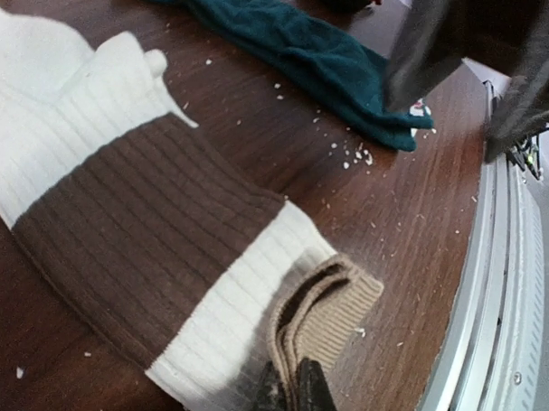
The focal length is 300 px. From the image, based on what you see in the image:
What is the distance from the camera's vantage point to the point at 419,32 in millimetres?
81

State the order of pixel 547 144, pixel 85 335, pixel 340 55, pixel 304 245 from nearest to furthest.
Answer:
1. pixel 85 335
2. pixel 304 245
3. pixel 340 55
4. pixel 547 144

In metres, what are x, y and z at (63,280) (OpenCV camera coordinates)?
(-0.065, 0.022, 0.076)

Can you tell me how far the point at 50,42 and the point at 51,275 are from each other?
103mm

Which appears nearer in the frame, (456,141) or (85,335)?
(85,335)

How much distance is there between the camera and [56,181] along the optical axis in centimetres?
8.7

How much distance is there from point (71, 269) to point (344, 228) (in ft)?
0.374

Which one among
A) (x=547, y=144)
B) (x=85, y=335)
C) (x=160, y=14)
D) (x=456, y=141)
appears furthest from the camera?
(x=547, y=144)

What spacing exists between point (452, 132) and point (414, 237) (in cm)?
16.4

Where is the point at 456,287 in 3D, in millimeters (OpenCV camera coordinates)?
(112, 50, 160)

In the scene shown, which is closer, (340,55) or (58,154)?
(58,154)

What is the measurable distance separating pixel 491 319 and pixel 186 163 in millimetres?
213

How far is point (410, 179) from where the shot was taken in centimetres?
18.4

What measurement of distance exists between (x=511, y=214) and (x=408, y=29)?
270 millimetres

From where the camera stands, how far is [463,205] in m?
0.206

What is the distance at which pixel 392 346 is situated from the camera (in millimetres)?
122

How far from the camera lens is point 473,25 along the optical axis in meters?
0.106

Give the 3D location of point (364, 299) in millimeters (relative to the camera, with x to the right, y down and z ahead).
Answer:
(35, 37, 111)

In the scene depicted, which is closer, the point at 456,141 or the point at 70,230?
the point at 70,230

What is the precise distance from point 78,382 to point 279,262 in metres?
0.080

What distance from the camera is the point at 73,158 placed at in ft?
0.303

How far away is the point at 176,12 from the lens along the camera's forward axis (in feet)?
0.537

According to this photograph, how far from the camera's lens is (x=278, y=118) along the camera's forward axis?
154 mm
